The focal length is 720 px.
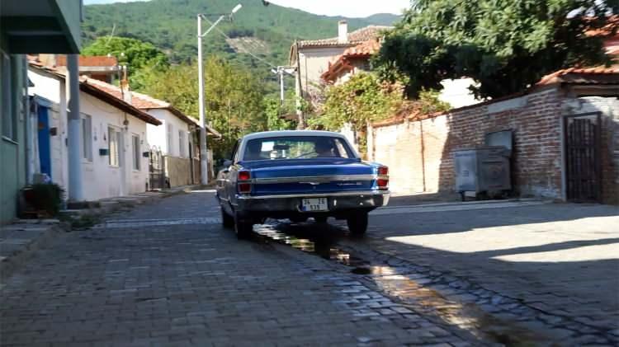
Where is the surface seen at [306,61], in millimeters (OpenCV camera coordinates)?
(-236, -9163, 58875)

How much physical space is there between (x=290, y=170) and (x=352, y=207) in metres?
0.98

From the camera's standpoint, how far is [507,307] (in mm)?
5332

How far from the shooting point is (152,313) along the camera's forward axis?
5.45m

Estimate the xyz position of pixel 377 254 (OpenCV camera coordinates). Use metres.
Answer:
(0.79, 0.94, 8.41)

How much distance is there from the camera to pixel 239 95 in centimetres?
5197

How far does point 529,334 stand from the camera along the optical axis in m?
4.57

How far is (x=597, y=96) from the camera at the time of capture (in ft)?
47.3

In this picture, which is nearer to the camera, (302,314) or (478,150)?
(302,314)

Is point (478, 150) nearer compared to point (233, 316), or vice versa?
point (233, 316)

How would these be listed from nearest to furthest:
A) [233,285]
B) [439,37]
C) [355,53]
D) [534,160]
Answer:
1. [233,285]
2. [534,160]
3. [439,37]
4. [355,53]

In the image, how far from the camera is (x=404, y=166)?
24016mm

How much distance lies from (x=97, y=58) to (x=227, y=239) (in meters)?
34.6

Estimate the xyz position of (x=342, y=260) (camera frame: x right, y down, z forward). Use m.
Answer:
(0.38, 0.99, 8.20)

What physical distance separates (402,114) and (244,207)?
17.9m

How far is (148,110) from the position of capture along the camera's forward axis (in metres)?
35.5

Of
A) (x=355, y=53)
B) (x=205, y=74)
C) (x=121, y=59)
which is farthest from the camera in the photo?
(x=121, y=59)

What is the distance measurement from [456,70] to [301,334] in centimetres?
1453

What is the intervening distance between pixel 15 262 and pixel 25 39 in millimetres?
5949

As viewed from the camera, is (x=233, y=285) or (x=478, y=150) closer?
(x=233, y=285)

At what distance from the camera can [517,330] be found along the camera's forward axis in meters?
4.67

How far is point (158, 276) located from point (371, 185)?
3.61 metres

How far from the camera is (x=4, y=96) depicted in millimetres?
12148
